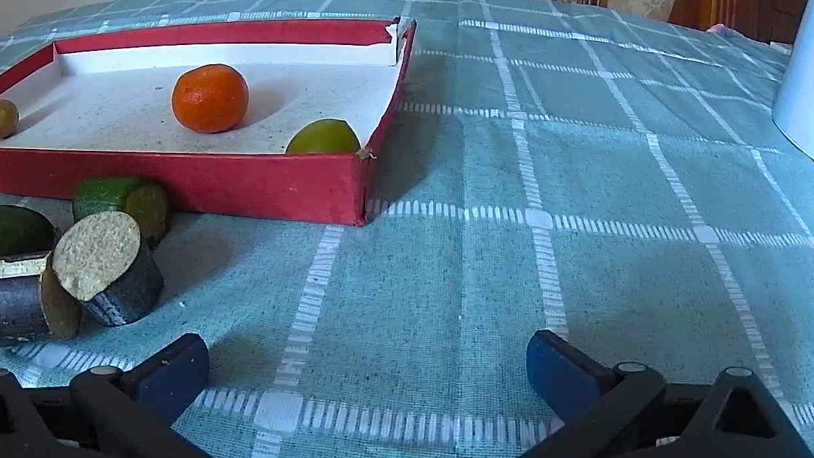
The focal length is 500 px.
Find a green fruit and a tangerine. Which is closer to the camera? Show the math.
Green fruit: pixel (323, 136), depth ≈ 20.9 cm
Tangerine: pixel (209, 97), depth ≈ 26.2 cm
Comparison: 20.9 < 26.2
Closer: green fruit
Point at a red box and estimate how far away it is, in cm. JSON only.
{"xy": [92, 97], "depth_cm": 33.0}
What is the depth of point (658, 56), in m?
0.427
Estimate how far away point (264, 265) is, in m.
0.193
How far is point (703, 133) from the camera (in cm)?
29.4
